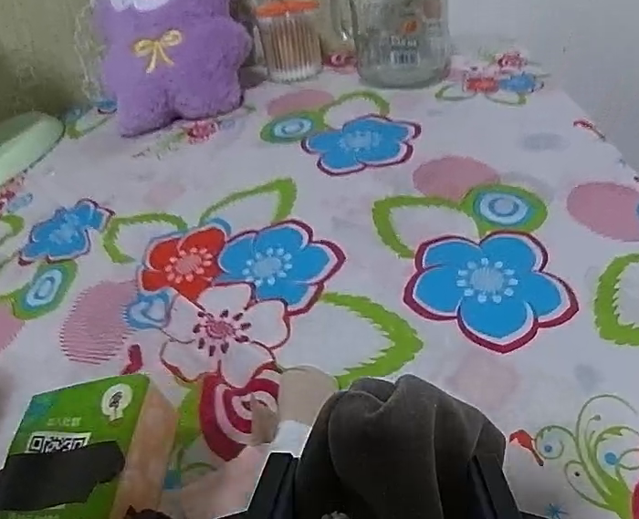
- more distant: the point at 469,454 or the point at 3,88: the point at 3,88
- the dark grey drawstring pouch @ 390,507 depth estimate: 9.7 cm
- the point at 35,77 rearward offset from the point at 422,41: 15.1 cm
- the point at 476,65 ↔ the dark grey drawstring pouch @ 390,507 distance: 49.0 cm
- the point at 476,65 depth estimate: 50.5 cm
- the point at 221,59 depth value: 47.5 cm
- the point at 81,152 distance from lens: 49.8 cm
